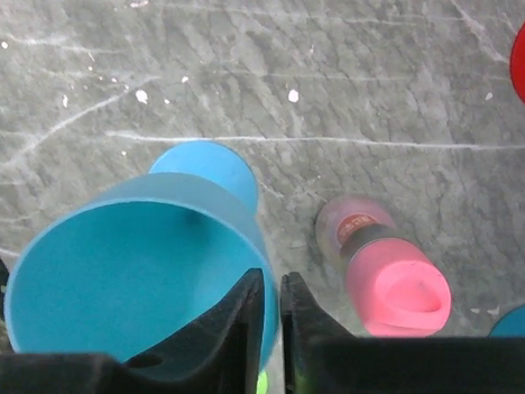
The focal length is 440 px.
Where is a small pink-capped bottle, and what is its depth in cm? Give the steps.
Pixel: (399, 294)
Edge pixels: (347, 287), (416, 247)
Size in pixels = √((416 − 347)² + (287 − 247)²) = 80 px
Actual size ≈ 3.7 cm
Depth = focal length × actual size ÷ size in pixels = 440 × 3.7 ÷ 80 = 20.4 cm
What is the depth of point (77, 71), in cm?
26.5
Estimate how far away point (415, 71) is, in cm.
28.3
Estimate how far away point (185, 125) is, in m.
0.280
